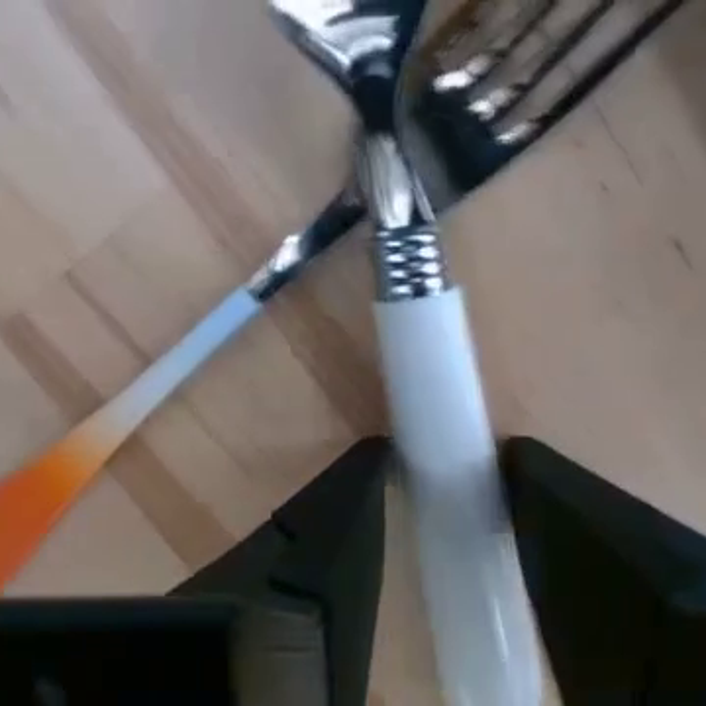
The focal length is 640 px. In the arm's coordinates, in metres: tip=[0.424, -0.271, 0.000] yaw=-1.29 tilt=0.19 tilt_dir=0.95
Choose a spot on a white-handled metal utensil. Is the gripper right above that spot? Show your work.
White-handled metal utensil: at (424, 422)
Going straight down, the gripper lands at: (457, 463)
Gap right in the picture ≈ -0.005 m
Gap up in the picture ≈ 0.010 m
Picture right, in the arm's axes = (cos(yaw), sin(yaw)) = (cos(-1.29), sin(-1.29)) = (0.277, -0.961)
Picture up, in the arm's axes = (-sin(yaw), cos(yaw)) = (0.961, 0.277)
Move = gap right × picture right + gap up × picture up = -0.005 × (0.277, -0.961) + 0.010 × (0.961, 0.277) = (0.008, 0.008) m
Goal = tip + move = (0.424, -0.271) + (0.008, 0.008) = (0.432, -0.263) m
Distance to move = √(0.008² + 0.008²) = 0.011 m
Lined up (within 0.02 m)? 0.011 < 0.02, so yes
